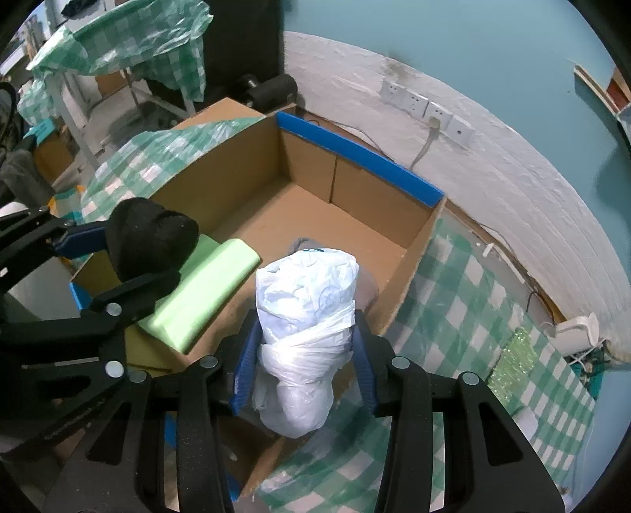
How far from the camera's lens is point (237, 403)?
66 millimetres

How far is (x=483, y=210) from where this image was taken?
2.231ft

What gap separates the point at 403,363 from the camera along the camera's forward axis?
0.241 feet

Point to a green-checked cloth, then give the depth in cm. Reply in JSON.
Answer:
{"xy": [465, 300], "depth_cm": 25.3}

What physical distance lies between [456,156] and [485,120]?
17.6 cm

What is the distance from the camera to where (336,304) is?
0.324ft

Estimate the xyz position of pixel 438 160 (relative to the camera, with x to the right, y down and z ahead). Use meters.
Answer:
(0.461, -0.330, 0.707)

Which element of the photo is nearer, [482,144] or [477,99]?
[477,99]

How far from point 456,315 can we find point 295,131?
29.9cm

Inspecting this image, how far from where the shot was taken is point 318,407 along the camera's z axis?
0.09m

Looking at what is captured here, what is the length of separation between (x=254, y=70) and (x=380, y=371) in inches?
43.46

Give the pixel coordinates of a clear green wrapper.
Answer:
(513, 367)

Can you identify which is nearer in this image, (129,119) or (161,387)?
(161,387)

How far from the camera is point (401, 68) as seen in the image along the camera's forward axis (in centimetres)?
55.4

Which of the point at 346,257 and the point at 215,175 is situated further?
the point at 215,175

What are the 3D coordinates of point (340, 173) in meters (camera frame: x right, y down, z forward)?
(0.042, -0.100, 0.281)

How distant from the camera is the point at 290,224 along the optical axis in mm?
319

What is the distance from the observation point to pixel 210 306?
249 mm

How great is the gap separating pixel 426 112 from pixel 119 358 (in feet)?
2.86

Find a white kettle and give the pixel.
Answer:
(580, 332)
